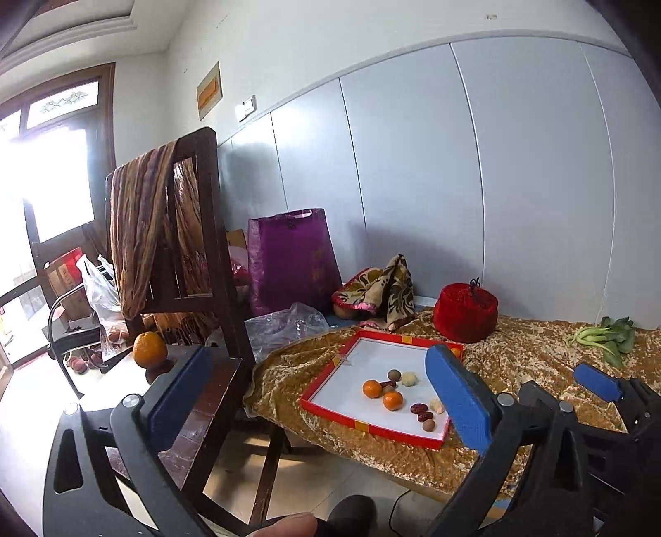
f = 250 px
**Question:** Quick one: depth of the spot at (405,465)? [cm] Reply in plain English.
**Answer:** Roughly 27.9 cm.

**Question:** Distance from camera: which is greater, the spot at (391,95) or the orange at (150,350)? Reply in plain English.
**Answer:** The spot at (391,95) is farther.

**Question:** How far away from the viewer does the spot at (423,281) sit? [cm] Reply in plain English.
**Answer:** It's 73.7 cm away.

**Question:** the depth at the spot at (358,376)? [cm] Reply in plain English.
**Answer:** Somewhere near 48.8 cm.

**Question:** Relative to the camera, is the spot at (426,162) nearer than the spot at (462,451)? (Y/N)
**Answer:** N

**Question:** How long would a straight line from the orange at (150,350) to the spot at (426,162) be? [cm] Reply in plain English.
**Answer:** Best guess: 82.4 cm.

